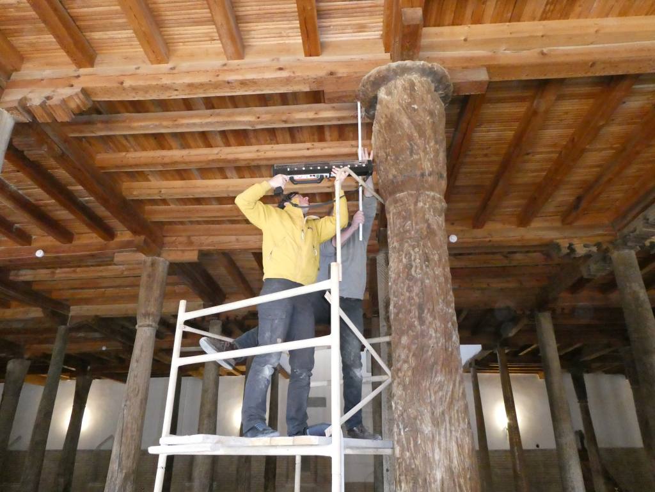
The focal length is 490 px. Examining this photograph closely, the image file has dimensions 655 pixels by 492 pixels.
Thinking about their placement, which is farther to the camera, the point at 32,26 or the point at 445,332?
the point at 32,26

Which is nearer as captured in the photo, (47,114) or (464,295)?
(47,114)

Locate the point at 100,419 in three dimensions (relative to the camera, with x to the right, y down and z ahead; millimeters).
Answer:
(-9316, 7089, 19984)

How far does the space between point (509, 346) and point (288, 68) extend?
12079 millimetres

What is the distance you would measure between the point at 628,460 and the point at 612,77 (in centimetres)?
1763

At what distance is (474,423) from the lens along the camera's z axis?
18656mm

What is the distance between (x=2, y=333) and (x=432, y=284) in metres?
14.8

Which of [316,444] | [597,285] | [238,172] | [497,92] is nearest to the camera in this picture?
[316,444]

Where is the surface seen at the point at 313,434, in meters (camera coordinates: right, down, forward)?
(-0.10, 1.28, 3.31)

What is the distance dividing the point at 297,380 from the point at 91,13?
12.3 feet

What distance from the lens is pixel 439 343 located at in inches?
112

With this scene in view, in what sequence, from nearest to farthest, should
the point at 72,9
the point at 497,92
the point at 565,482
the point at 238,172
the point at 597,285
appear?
the point at 72,9 → the point at 497,92 → the point at 238,172 → the point at 565,482 → the point at 597,285

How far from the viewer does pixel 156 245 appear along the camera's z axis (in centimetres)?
790

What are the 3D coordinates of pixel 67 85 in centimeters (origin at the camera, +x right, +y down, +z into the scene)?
(-256, -158, 480)

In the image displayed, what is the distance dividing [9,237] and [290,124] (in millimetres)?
5817

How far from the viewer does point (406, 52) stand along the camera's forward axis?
4109 mm

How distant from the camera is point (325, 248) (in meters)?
4.28

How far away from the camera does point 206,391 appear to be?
1065 cm

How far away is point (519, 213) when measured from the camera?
25.1 feet

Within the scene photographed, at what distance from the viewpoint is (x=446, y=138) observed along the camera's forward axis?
600 centimetres

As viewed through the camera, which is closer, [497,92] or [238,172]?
[497,92]

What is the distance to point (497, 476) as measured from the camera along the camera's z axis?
16750 mm

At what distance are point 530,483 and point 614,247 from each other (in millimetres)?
12142
